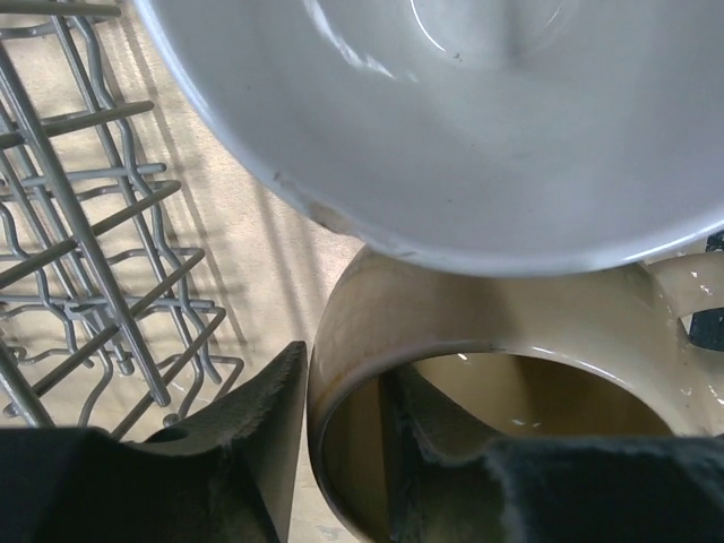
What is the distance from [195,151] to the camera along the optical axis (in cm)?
16.9

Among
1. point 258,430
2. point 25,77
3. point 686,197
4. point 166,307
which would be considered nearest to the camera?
point 686,197

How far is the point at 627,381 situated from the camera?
79 millimetres

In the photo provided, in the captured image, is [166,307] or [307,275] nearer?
[307,275]

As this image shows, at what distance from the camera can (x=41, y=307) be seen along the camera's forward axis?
23.1 centimetres

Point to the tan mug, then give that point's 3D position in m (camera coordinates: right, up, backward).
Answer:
[453,328], at (0.016, -0.010, -0.084)

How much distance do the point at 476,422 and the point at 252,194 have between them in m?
0.13

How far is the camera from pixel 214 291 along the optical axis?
201 mm

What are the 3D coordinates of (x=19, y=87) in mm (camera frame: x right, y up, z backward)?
(-85, 46, -106)

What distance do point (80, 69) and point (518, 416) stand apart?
0.20m

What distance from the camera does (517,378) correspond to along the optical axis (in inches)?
6.10

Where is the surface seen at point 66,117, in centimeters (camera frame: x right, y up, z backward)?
(-11.8, 6.2, -17.0)

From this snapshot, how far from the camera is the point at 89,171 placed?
181 mm

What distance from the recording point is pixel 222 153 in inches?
6.59

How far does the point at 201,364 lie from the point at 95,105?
4.97 inches

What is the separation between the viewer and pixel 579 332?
8.1cm

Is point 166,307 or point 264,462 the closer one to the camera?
point 264,462

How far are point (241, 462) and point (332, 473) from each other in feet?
0.19
